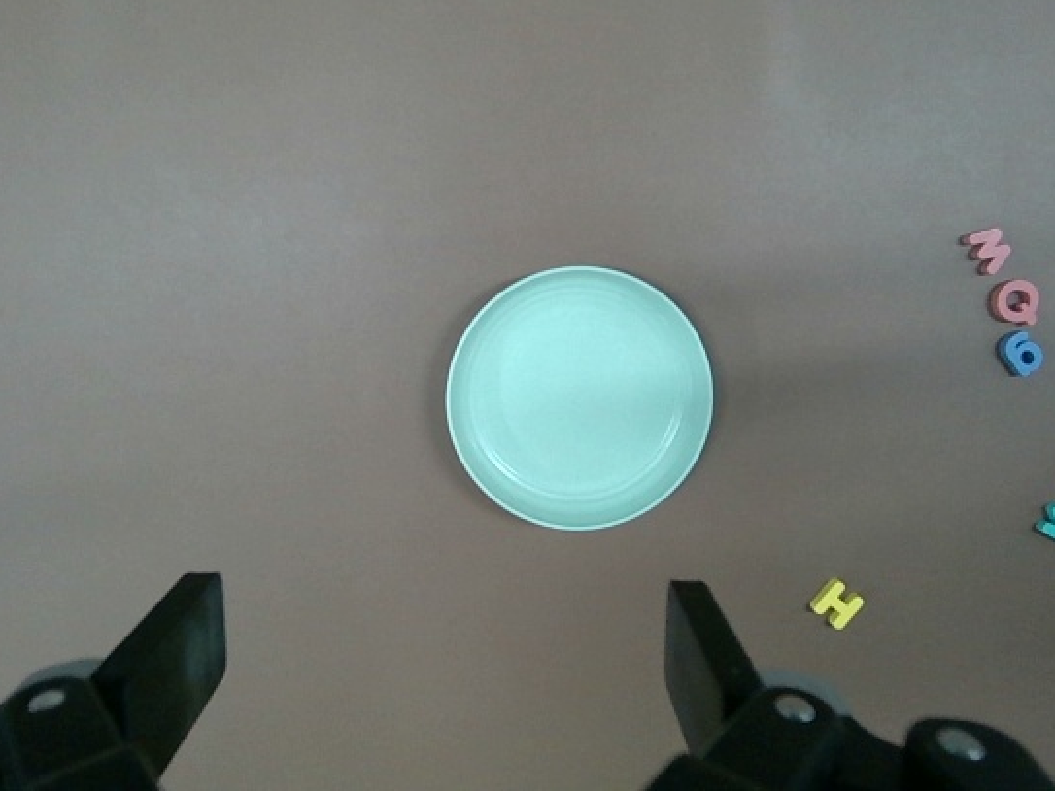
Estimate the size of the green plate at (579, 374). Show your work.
Real size ≈ 19.8 cm
Edges: (447, 398), (712, 398)
Apparent size = 712 − 447 = 265 px
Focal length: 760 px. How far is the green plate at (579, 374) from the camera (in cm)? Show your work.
Depth = focal length × real size / apparent size = 760 × 19.8 / 265 = 56.8 cm
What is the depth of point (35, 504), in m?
0.590
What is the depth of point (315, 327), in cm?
58.0
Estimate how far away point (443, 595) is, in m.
0.602
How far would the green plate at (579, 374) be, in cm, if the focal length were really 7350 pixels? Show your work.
Depth = focal length × real size / apparent size = 7350 × 19.8 / 265 = 549.2 cm
